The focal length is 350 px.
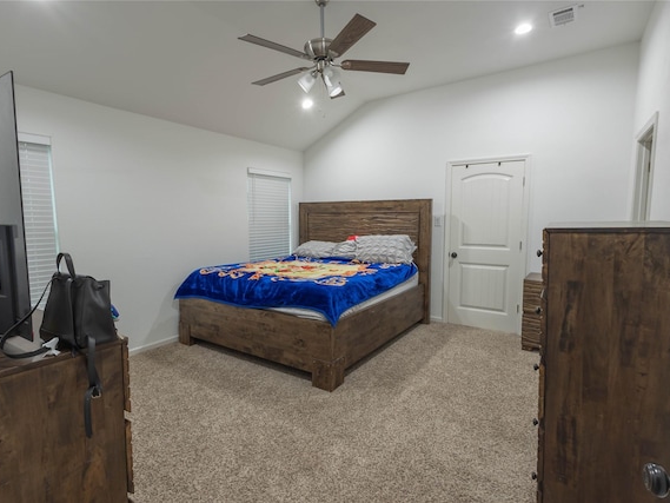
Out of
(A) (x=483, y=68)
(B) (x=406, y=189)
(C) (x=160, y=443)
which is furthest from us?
(B) (x=406, y=189)

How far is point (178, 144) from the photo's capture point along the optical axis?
375 centimetres

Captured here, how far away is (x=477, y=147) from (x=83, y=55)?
3.78m

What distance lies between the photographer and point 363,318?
3057 millimetres

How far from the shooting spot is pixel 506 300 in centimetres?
394

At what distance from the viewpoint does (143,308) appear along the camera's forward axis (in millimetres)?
3520

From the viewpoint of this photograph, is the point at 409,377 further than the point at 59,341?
Yes

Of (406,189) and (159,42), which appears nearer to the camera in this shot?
(159,42)

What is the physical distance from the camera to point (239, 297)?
3215 millimetres

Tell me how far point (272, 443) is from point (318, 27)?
10.1ft

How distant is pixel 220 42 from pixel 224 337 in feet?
8.48

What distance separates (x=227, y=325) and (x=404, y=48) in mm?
3079

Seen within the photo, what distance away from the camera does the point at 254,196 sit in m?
4.66

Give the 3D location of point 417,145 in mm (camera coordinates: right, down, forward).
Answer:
(1039, -1333, 4387)

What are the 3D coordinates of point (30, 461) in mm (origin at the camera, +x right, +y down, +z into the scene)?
(-889, 612, 1033)

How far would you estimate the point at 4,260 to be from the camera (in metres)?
1.12

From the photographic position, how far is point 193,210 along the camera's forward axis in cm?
393

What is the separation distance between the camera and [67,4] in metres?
2.22

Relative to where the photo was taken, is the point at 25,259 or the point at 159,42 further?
the point at 159,42

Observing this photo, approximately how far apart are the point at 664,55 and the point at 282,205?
4.13m

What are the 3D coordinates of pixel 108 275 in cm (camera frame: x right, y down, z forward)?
(-208, 22, 325)

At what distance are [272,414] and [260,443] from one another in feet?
1.01

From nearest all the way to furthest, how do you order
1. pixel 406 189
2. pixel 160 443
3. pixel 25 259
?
1. pixel 25 259
2. pixel 160 443
3. pixel 406 189
